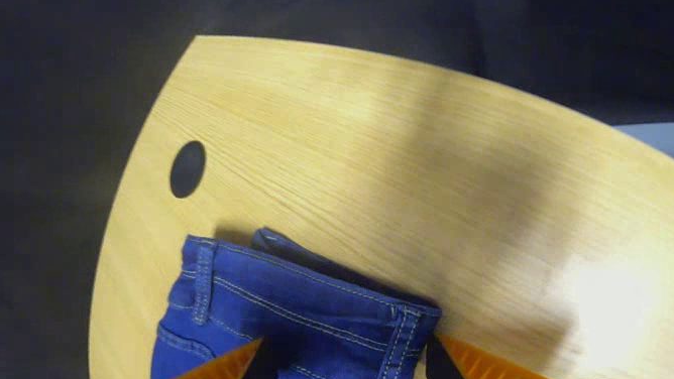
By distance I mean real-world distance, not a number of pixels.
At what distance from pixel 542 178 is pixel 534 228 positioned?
1.12 inches

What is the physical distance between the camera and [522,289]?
130 millimetres

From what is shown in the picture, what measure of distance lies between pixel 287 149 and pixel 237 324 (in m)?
0.134

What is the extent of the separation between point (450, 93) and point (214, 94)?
22.0 centimetres

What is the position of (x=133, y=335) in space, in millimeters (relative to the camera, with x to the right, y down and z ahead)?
(-239, 189, 284)

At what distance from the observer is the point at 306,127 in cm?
21.8

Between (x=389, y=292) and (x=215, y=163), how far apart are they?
0.605ft

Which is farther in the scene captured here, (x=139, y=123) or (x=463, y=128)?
(x=139, y=123)

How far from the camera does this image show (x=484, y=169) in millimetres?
153

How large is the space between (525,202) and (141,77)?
351 mm

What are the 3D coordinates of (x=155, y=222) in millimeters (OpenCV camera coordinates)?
(-183, 35, 288)

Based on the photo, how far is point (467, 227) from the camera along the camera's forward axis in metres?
0.151

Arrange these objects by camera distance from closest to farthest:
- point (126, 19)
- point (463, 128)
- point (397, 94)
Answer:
point (463, 128), point (397, 94), point (126, 19)

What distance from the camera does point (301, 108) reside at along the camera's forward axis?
0.224 meters

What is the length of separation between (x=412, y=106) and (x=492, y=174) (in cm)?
6.7

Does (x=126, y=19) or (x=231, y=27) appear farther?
(x=231, y=27)

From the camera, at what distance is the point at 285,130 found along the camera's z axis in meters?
0.227

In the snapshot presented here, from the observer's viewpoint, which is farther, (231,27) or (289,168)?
(231,27)

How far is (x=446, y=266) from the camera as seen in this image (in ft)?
0.498

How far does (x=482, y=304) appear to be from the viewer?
137 millimetres

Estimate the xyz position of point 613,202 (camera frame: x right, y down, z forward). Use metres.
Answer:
(0.136, 0.004, 0.115)

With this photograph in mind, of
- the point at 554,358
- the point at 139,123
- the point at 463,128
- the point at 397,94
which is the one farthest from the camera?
the point at 139,123

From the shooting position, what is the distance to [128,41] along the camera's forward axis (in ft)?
0.763
